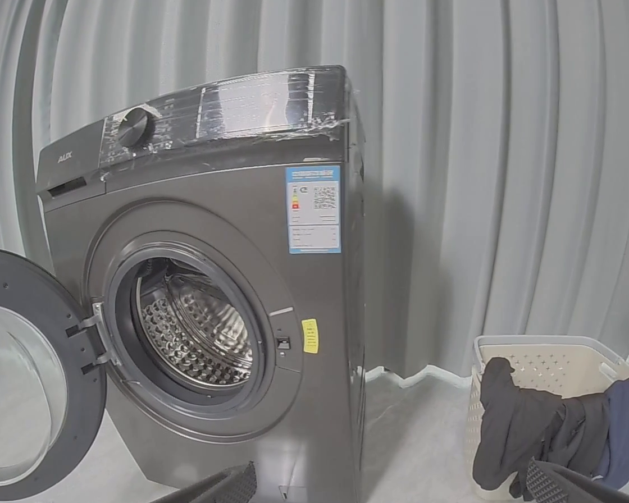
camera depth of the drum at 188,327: 82.4 cm
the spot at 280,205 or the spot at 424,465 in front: The spot at 280,205
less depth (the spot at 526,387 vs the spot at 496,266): The spot at 526,387
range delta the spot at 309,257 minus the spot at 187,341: -40.5 cm
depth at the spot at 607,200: 74.8 cm
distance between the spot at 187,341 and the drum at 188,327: 4.4 cm
